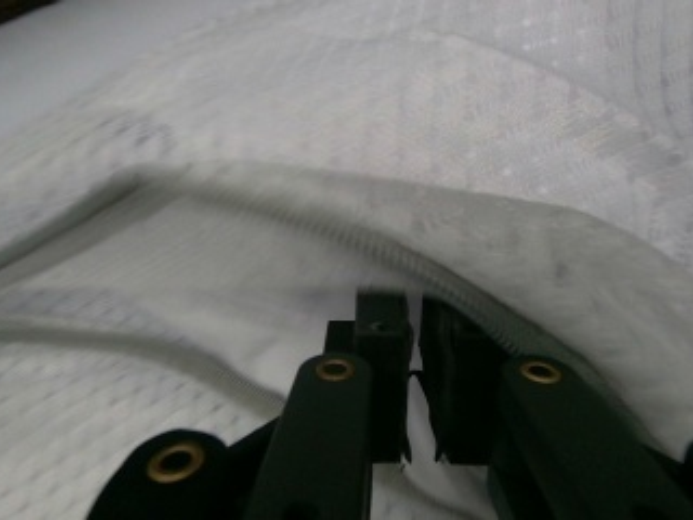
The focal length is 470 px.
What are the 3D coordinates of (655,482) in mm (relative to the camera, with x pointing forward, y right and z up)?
(48, 33, -24)

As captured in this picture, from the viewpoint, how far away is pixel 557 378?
0.068 m

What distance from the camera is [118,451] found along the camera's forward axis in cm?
11.5

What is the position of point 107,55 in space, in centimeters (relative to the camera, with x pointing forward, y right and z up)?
(24.7, -12.4, 10.6)

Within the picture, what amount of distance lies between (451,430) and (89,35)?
0.283 m

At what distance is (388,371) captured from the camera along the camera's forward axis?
77mm

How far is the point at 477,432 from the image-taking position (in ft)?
0.252

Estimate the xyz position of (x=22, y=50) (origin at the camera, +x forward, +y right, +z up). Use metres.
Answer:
(0.254, -0.171, 0.111)

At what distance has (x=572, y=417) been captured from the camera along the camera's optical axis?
2.34 inches

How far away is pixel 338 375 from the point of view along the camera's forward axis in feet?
0.231

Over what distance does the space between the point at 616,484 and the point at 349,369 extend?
0.037 m

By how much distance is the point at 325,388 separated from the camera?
0.067 meters

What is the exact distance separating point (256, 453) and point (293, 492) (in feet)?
0.051

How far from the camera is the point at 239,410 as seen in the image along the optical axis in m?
0.120

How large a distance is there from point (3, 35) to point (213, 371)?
256 millimetres

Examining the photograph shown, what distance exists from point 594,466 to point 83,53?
0.950 ft

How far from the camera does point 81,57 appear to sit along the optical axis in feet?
0.810

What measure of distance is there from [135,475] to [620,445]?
57 mm

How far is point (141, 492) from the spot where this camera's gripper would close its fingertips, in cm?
7.2

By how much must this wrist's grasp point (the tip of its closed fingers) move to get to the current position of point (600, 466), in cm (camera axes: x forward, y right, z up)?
(-6.1, 1.5, -1.6)
